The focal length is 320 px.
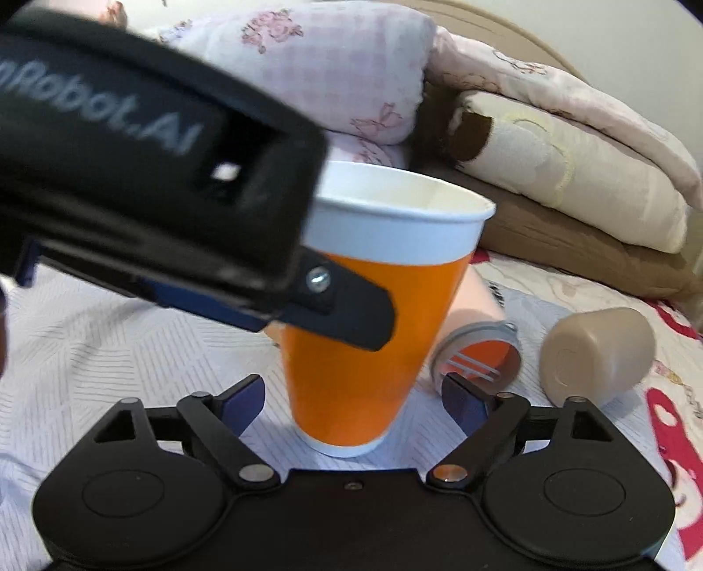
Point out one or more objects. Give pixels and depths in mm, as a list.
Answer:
- bedspread [109,351]: 192 mm
- orange cup [355,388]: 126 mm

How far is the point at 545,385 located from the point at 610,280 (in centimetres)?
40.7

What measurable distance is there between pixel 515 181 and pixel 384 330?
1.496 feet

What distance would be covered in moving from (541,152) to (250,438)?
1.626ft

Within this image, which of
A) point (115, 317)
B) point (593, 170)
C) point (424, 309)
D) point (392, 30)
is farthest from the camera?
point (593, 170)

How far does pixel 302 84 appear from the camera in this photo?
0.326 metres

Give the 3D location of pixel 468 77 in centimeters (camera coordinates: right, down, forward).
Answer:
(17.8, -35.7, 39.5)

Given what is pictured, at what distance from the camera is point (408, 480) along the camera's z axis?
0.057 m

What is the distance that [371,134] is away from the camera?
401 millimetres

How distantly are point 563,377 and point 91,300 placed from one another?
1.293 ft

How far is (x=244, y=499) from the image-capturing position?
0.050 metres

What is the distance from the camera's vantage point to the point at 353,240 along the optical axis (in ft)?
0.270

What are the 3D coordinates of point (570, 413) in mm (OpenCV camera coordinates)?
(61, 30, 75)

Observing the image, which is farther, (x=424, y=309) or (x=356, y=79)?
(x=356, y=79)

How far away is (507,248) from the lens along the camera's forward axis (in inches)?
18.93

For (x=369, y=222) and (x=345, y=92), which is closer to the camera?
(x=369, y=222)

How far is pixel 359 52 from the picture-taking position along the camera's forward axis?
297 mm

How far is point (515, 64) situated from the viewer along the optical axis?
35.9 cm
